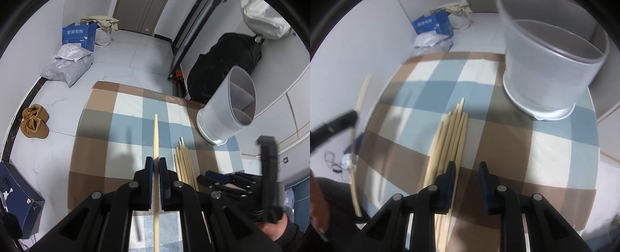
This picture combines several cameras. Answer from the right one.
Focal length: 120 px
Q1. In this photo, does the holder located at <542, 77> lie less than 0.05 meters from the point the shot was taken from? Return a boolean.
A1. false

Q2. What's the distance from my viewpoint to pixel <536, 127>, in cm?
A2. Its depth is about 12.6 centimeters.

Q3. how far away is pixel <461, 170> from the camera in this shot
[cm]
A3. I'd say 12.6 centimeters.

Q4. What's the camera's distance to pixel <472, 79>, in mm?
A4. Around 163 millimeters.

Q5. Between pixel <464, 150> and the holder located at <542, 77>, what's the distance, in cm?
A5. Around 10.8 centimeters.

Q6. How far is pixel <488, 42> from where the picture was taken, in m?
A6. Depth: 0.759 meters.

